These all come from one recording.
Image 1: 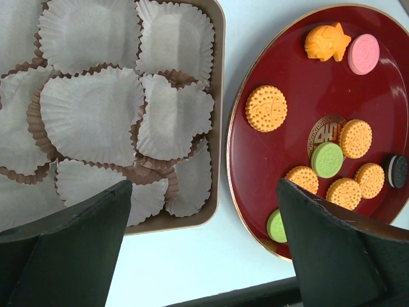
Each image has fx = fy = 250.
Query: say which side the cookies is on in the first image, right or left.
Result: right
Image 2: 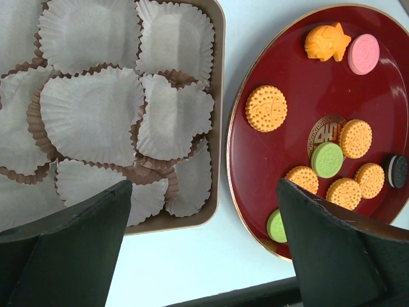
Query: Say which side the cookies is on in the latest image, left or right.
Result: right
